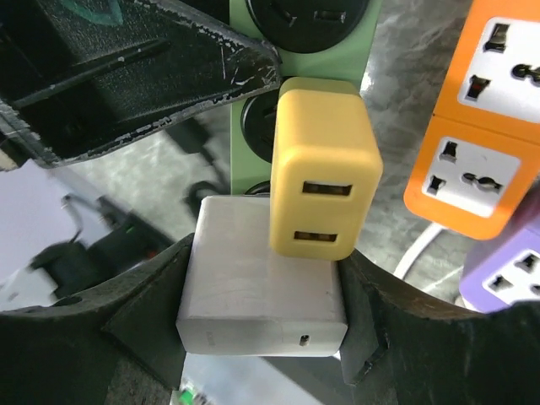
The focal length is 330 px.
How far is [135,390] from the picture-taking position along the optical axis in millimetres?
86

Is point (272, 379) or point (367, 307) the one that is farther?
point (272, 379)

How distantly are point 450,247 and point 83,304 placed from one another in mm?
210

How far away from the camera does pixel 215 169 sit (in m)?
0.326

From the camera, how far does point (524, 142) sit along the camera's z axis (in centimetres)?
13.6

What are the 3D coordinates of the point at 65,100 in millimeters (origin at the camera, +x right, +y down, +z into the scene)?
(-70, -33, 108)

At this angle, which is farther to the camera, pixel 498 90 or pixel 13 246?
pixel 13 246

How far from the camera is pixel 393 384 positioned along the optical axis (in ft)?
0.234

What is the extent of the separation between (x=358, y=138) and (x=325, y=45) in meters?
0.037

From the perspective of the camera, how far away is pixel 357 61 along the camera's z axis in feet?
0.352

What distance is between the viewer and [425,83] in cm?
17.6

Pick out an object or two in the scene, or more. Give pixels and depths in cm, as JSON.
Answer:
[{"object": "grey plug", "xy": [254, 291], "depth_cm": 10.9}, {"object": "yellow USB charger", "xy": [325, 169], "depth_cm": 8.2}, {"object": "purple strip", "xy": [506, 273], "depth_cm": 16.4}, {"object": "orange strip", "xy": [481, 126], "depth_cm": 14.3}]

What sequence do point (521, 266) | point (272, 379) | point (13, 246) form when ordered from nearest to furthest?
1. point (521, 266)
2. point (272, 379)
3. point (13, 246)

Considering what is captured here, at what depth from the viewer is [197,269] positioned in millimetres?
114

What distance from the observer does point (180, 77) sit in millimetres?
105

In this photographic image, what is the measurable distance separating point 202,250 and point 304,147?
59 millimetres

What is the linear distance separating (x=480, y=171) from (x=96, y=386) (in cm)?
16.5

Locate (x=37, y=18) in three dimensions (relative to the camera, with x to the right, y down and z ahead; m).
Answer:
(-0.068, -0.052, 0.093)
